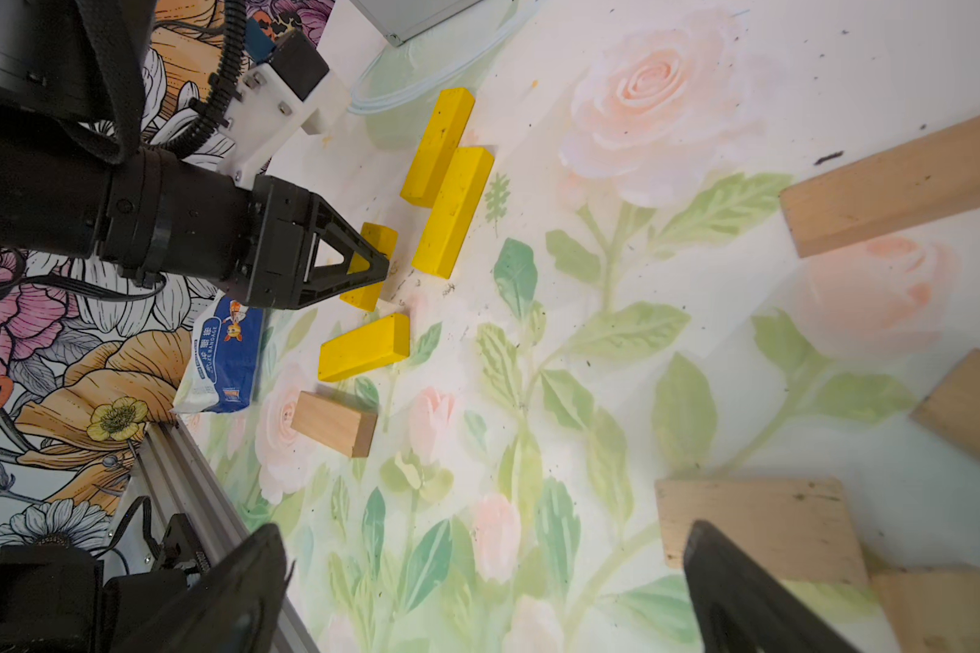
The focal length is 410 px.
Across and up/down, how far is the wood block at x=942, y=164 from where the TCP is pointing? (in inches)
right by 6.3, up by 2.6
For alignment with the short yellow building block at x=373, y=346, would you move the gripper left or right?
left
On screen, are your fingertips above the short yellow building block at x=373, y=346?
no
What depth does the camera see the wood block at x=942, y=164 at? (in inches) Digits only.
5.6
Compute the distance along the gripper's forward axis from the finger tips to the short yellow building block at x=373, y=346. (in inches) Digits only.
7.7
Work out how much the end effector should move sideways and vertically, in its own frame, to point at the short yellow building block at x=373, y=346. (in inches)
left by 3.3, down by 2.9
